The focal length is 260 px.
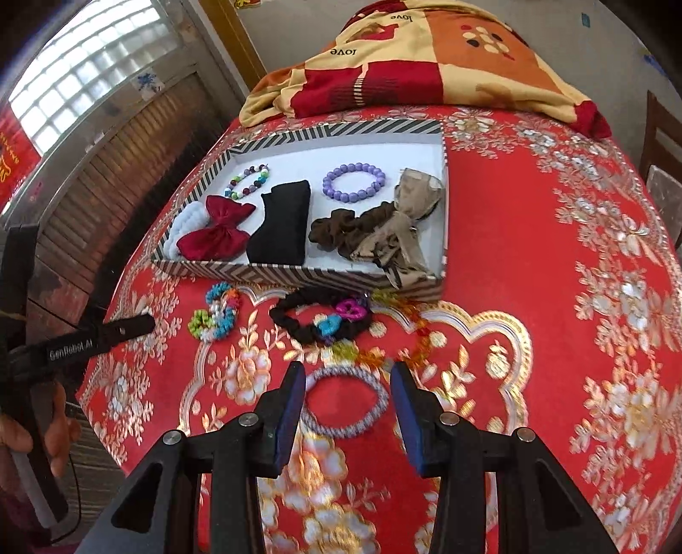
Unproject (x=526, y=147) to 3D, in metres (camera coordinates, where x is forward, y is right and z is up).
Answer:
(0.241, 0.244, 0.205)

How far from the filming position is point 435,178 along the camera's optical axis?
202 mm

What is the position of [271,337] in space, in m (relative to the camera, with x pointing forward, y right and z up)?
(0.213, -0.060, -0.030)

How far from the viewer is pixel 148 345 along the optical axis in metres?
0.253

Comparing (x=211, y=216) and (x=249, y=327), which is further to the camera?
(x=211, y=216)

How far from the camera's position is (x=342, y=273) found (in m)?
0.177

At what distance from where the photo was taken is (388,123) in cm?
26.7

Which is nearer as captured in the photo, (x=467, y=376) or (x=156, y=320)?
(x=467, y=376)

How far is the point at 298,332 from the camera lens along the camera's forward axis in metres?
0.199

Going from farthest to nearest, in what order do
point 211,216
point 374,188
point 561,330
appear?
point 211,216 > point 374,188 > point 561,330

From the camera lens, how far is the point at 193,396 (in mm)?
208

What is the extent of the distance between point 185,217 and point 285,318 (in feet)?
0.674

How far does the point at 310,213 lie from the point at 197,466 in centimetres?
24.9

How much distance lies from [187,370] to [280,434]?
202 mm

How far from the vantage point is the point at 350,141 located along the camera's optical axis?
0.304 metres

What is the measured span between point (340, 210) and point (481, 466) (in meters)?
0.218

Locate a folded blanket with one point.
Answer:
(426,56)

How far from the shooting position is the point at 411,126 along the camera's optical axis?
0.857ft
